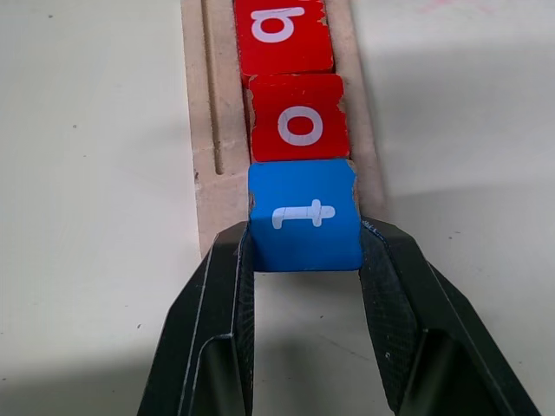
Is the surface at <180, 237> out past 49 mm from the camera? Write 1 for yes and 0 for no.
1
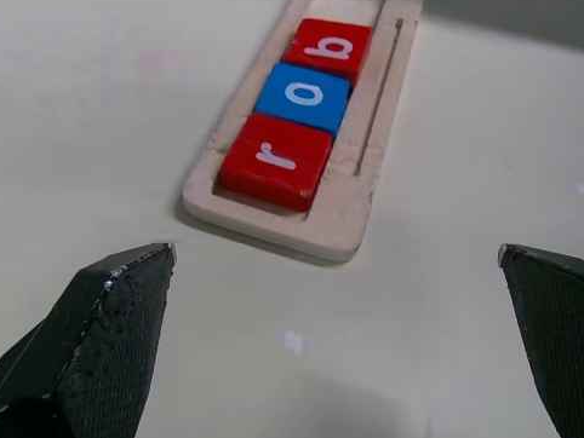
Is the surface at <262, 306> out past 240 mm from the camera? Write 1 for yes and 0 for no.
0
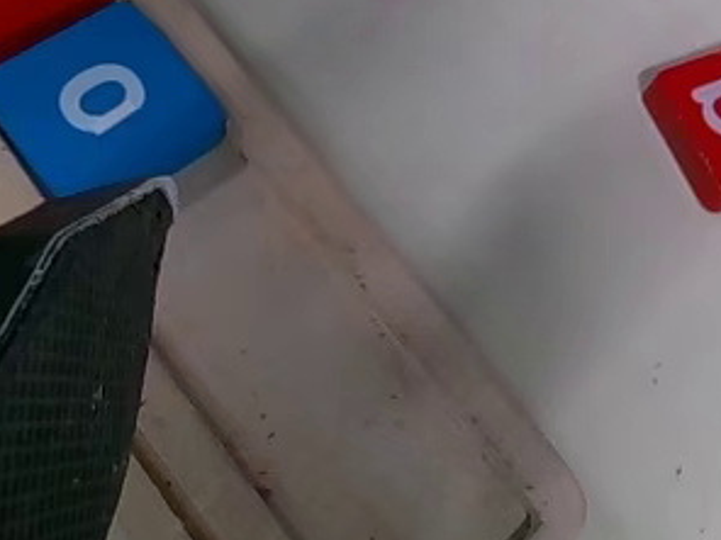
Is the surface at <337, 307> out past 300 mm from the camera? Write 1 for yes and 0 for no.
0
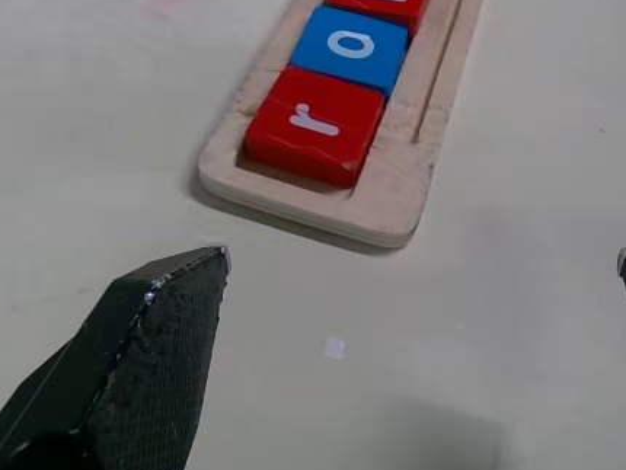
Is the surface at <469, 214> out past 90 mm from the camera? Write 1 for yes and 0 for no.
1
